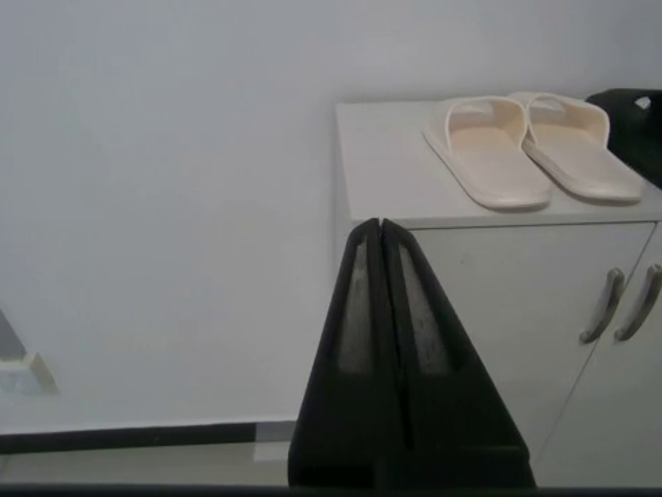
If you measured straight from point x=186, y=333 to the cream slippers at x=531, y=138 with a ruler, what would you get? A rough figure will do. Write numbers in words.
five hundred four millimetres

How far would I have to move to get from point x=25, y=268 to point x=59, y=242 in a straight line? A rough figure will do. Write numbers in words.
sixty-five millimetres

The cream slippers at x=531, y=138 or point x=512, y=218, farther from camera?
the cream slippers at x=531, y=138

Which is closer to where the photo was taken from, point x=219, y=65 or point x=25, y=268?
point x=219, y=65

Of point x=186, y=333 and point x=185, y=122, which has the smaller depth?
point x=185, y=122

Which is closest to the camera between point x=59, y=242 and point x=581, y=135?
point x=581, y=135

